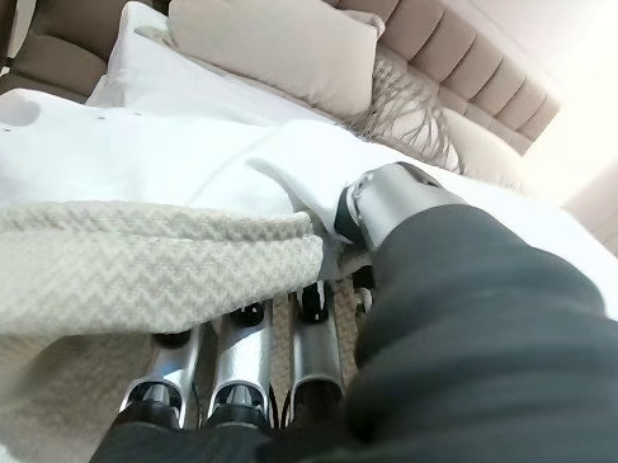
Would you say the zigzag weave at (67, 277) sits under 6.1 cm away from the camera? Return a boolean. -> False
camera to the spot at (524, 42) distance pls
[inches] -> Approximately 65.0 in.
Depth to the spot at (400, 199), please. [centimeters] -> About 7.6 cm from the camera.
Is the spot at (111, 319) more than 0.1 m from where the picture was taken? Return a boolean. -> False
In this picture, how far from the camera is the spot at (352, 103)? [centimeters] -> I'd estimate 102.6 cm.
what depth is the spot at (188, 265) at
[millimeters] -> It's about 82 mm away.
